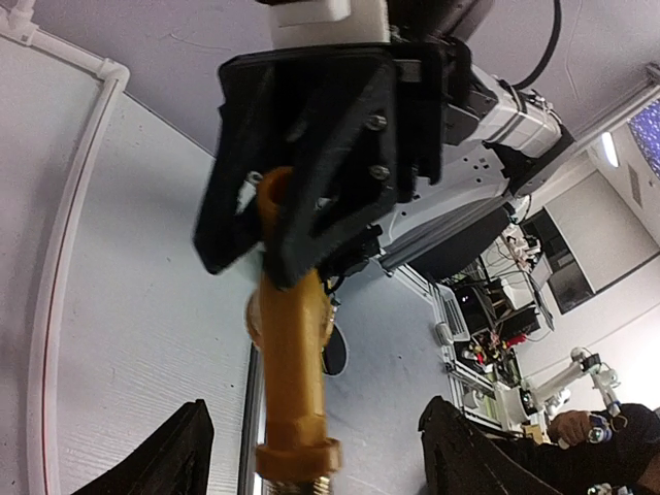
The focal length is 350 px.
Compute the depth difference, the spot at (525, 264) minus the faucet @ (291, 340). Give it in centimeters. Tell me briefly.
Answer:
by 239.8 centimetres
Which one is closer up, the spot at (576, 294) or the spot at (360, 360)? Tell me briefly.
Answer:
Looks like the spot at (360, 360).
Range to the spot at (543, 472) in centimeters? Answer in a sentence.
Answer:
I'd estimate 66.0 centimetres.
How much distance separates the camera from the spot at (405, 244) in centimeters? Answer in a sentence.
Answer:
Its depth is about 74.1 centimetres.
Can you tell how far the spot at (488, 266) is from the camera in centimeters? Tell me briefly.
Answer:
Looks like 359.7 centimetres.
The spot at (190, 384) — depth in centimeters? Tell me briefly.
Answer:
Around 32.1 centimetres.
